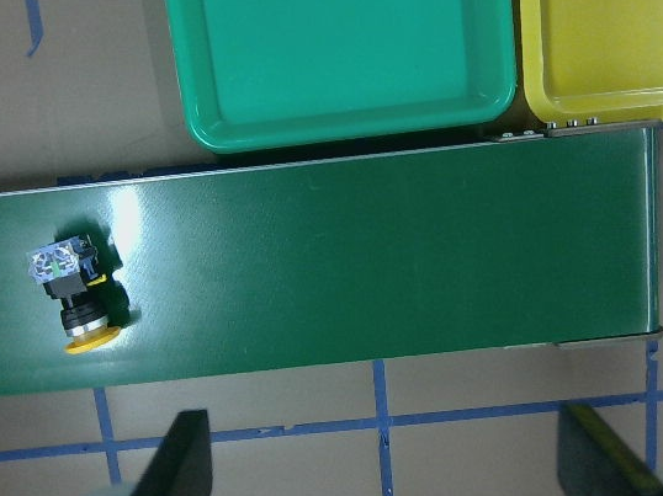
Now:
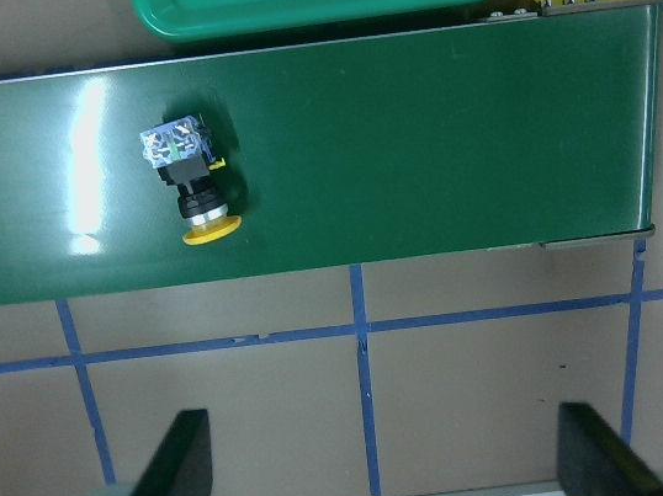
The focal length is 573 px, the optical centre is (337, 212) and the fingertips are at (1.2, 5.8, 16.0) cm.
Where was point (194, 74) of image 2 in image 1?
[222, 186]
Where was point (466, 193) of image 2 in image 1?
[479, 296]
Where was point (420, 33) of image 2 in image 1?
[434, 151]
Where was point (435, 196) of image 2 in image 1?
[450, 298]
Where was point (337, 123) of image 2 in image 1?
[355, 231]
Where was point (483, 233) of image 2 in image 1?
[493, 333]
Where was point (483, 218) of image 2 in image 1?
[497, 319]
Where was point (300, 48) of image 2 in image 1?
[323, 163]
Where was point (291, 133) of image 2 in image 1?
[312, 239]
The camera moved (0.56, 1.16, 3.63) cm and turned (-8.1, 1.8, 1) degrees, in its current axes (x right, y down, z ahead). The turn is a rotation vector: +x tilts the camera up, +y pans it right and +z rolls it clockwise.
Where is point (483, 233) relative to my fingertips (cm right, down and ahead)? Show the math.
Same point in image 1: (493, 333)
Lens distortion: small
Without the rotation = (493, 333) rotated by (8.1, -1.8, -1) degrees = (472, 247)
Parallax in y = 247 - 233 = 14 px
Pixels from centre = 247 - 212 = 35 px
Depth = (focal length * move down - pixels from centre * move ahead) / parallax = (573 * 1.16 - 35 * 3.63) / 14 = (664.68 - 127.05) / 14 = 537.63 / 14 = 38.4 cm
Right of the camera = (x - centre x) * depth / focal length = (483 - 337) * 38.4 / 573 = 9.8 cm
Down from the camera = (y - centre y) * depth / focal length = (233 - 212) * 38.4 / 573 = 1.4 cm
From the fingertips = (right, down, depth) - fingertips = (9.8, 1.4, 38.4) - (1.2, 5.8, 16.0) = (8.6, -4.4, 22.4) cm
Between the fingers? no
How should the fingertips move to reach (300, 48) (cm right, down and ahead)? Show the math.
Same point in image 1: (323, 163)
Lens distortion: small
Without the rotation = (323, 163) rotated by (8.1, -1.8, -1) degrees = (303, 80)
Parallax in y = 80 - 48 = 32 px
Pixels from centre = 80 - 212 = -132 px
Depth = (focal length * move down - pixels from centre * move ahead) / parallax = (573 * 1.16 - (-132) * 3.63) / 32 = (664.68 - (-479.16)) / 32 = 1143.84 / 32 = 35.7 cm
Right of the camera = (x - centre x) * depth / focal length = (300 - 337) * 35.7 / 573 = -2.3 cm
Down from the camera = (y - centre y) * depth / focal length = (48 - 212) * 35.7 / 573 = -10.2 cm
From the fingertips = (right, down, depth) - fingertips = (-2.3, -10.2, 35.7) - (1.2, 5.8, 16.0) = (-3.5, -16.0, 19.7) cm
Between the fingers? no
